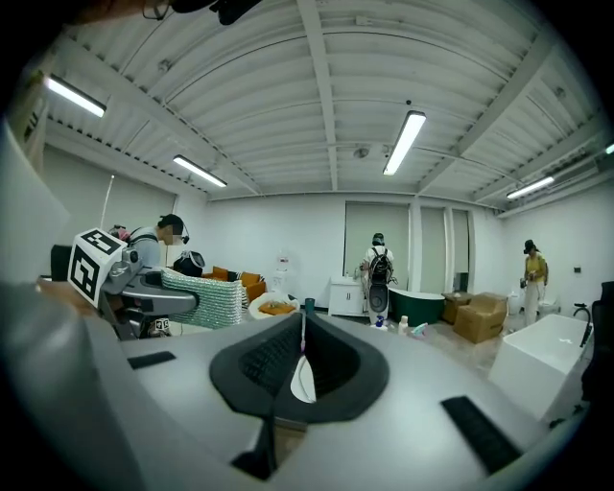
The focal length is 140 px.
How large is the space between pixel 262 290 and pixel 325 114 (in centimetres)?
337.3

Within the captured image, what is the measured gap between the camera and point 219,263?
3.675 meters

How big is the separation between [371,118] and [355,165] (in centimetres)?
107.1

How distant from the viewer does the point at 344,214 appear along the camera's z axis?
3200 mm

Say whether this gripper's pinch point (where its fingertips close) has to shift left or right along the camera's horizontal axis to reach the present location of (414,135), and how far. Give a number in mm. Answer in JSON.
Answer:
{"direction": "right", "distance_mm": 1147}

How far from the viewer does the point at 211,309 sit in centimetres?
17.2

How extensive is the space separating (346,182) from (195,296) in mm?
3381

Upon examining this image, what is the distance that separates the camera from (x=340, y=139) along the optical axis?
5.883 feet

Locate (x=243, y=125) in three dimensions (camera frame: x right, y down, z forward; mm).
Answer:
(-853, -1578, 1523)

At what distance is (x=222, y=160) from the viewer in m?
2.198

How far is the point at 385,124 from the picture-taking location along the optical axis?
4.505 ft

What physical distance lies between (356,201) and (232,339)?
3524mm

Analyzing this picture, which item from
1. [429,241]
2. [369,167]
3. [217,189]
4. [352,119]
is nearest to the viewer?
[352,119]

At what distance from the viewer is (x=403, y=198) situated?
2938mm

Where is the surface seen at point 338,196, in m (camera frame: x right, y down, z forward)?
(0.719, -1.103, 3.249)

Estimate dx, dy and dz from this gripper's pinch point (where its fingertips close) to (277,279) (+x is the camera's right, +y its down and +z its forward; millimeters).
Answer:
(-623, 720, 2905)

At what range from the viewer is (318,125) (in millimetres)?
1555

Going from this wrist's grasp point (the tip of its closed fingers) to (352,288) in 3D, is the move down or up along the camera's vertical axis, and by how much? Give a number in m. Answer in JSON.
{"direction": "down", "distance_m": 0.769}

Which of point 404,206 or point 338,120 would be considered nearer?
point 338,120

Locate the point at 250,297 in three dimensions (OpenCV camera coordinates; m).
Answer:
(-1.161, 1.122, 2.777)

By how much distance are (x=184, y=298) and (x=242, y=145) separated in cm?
257.4

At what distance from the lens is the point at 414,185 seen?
2.683 metres

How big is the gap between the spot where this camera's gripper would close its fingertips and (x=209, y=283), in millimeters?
144

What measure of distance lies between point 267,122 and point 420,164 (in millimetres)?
2553

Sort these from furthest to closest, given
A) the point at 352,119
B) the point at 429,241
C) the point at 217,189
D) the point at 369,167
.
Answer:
the point at 217,189, the point at 429,241, the point at 369,167, the point at 352,119

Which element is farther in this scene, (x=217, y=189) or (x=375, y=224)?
(x=217, y=189)

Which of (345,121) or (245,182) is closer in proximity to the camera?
(345,121)
